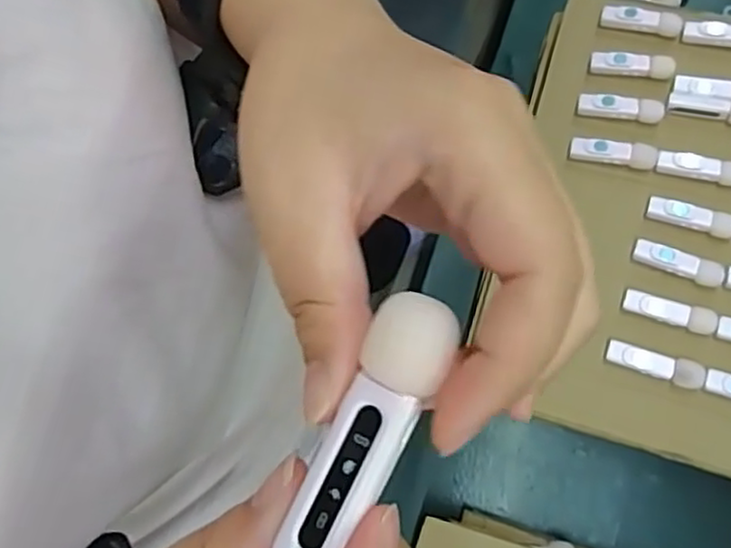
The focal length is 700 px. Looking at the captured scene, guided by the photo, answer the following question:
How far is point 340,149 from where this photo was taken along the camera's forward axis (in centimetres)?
15.8

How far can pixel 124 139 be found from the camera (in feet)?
0.715

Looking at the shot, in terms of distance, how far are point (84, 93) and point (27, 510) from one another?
122 millimetres

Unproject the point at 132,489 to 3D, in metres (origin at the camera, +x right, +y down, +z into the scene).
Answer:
(-0.076, 0.070, 0.247)

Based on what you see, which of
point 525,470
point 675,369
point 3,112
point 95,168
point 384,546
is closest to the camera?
point 384,546

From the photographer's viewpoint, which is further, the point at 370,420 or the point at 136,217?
the point at 136,217

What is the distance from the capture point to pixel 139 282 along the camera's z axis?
23.6cm

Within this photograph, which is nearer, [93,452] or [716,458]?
[93,452]

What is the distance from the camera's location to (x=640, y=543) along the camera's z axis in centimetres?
54.8

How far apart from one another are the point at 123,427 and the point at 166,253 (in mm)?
57

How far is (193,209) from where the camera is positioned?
0.245 metres

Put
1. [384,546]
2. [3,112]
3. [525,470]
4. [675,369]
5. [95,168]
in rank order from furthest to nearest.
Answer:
[525,470] > [675,369] > [95,168] > [3,112] > [384,546]

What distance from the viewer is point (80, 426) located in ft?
0.743

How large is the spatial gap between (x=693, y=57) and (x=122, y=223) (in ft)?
1.589

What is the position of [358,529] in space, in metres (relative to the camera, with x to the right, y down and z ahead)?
(-0.001, 0.053, 0.153)

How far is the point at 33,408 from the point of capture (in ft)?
0.705

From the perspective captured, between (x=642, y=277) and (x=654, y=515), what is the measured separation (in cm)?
19.3

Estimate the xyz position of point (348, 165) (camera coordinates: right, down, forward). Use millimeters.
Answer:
(-4, -25, 159)

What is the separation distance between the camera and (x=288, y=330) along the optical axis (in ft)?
1.016

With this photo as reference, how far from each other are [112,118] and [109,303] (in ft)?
0.191

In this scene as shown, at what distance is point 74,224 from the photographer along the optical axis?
21.3 cm

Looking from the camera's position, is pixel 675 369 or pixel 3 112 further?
pixel 675 369

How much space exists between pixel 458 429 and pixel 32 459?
0.444 ft
